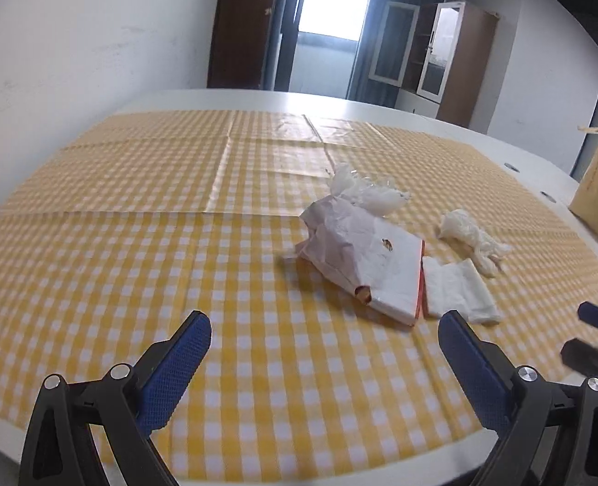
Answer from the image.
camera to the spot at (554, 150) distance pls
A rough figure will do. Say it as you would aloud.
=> Two hundred centimetres
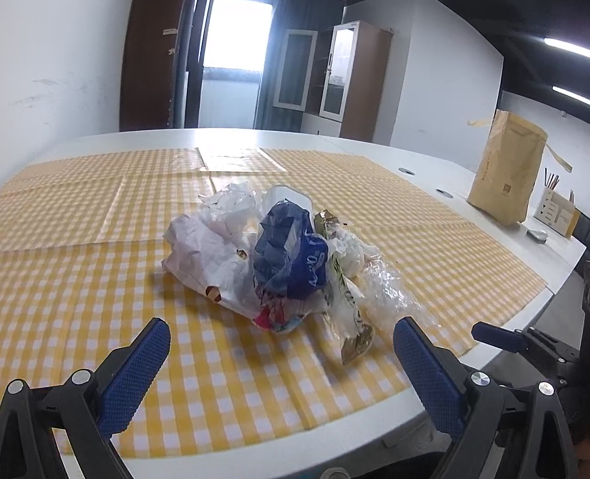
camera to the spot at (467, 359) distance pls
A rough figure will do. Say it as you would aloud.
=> Twenty-three centimetres
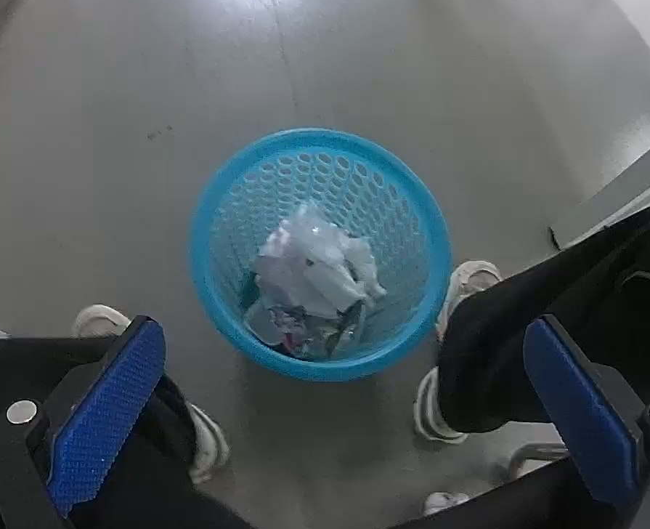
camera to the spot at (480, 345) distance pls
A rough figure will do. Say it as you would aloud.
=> Forty-eight centimetres
